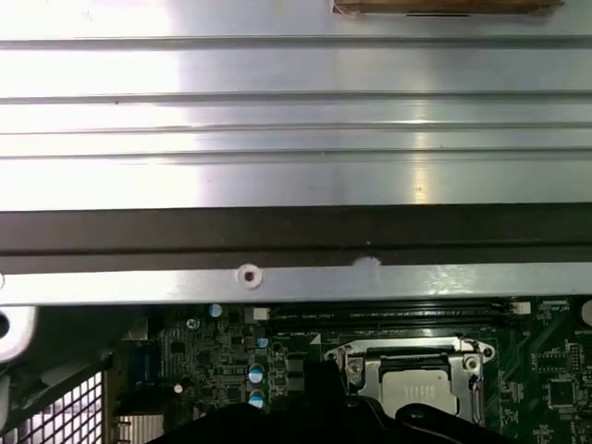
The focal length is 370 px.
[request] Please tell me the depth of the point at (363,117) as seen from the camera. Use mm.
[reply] 247 millimeters from the camera.
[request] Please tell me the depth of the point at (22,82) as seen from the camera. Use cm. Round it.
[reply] I'd estimate 24 centimeters.
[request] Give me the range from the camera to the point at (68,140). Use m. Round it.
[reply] That's 0.24 meters.
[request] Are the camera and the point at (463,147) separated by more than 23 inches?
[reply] No
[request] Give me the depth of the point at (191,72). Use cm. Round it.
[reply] Roughly 25 centimeters from the viewpoint.
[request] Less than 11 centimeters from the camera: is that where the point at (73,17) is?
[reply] No
